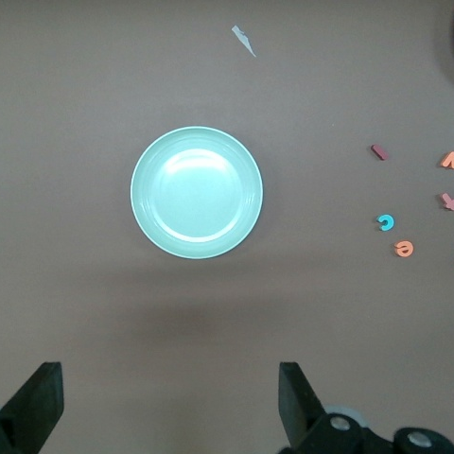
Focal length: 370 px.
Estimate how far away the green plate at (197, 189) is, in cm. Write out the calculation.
Real span ~ 19.7 cm
Opposite edges: (130, 192), (262, 192)
Apparent span = 262 - 130 = 132 px
Distance = focal length * real span / apparent span = 370 * 19.7 / 132 = 55.2 cm
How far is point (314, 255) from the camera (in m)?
0.578
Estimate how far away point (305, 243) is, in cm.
57.6
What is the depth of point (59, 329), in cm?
60.3
